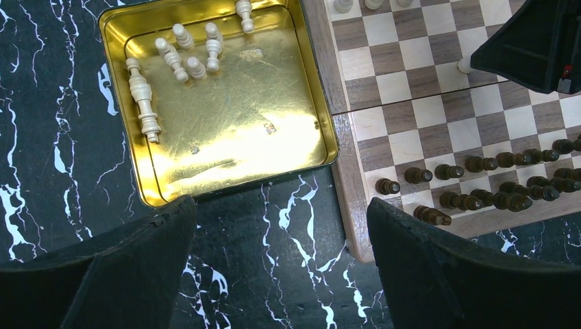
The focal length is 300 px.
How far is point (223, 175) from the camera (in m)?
0.291
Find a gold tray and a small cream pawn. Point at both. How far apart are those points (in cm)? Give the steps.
Gold tray: pixel (244, 121), depth ≈ 29.4 cm
Small cream pawn: pixel (184, 38), depth ≈ 27.4 cm
Offset in the image plane ≈ 9.3 cm
Depth offset = 29.4 − 27.4 = 2.0 cm
Distance = √(offset in the image plane² + depth offset²) = √(9.3² + 2.0²) = 9.5 cm
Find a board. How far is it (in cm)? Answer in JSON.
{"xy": [428, 116], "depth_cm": 28.5}
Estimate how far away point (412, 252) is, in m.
0.096
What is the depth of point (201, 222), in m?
0.293
